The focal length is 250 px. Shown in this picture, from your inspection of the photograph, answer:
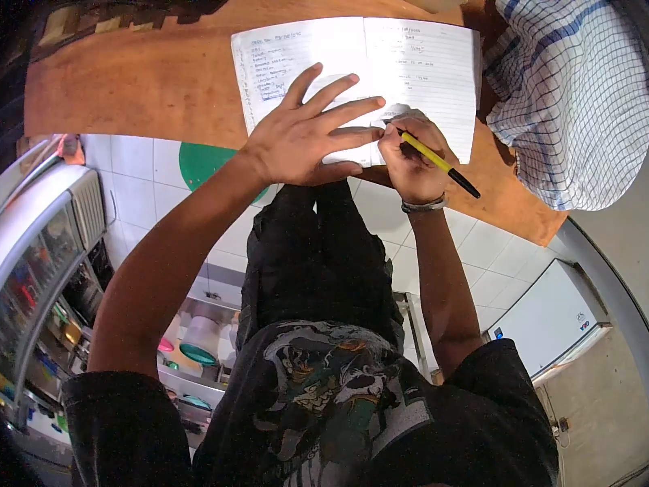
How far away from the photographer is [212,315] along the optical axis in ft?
4.555

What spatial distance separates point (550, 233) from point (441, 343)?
359mm

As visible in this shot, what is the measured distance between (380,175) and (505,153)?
210 millimetres

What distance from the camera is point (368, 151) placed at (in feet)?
1.030

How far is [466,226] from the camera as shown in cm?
132.5

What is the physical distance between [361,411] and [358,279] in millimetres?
367

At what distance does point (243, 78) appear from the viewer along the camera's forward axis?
24.4 cm

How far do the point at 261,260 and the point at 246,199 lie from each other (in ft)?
0.990

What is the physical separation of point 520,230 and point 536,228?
0.047 meters

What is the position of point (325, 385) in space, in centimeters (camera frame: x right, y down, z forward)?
(-0.2, 14.7, 22.9)

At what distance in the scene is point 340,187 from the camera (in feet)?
2.720

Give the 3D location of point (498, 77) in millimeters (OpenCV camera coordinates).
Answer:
(229, -228, 218)

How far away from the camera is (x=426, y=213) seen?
321mm

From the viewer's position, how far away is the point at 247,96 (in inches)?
10.28

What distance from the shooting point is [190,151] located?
0.694 m

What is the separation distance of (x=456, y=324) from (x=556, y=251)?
182.7 centimetres

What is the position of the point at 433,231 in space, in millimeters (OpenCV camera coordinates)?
(152, -17, 328)

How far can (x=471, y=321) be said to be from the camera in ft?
1.104
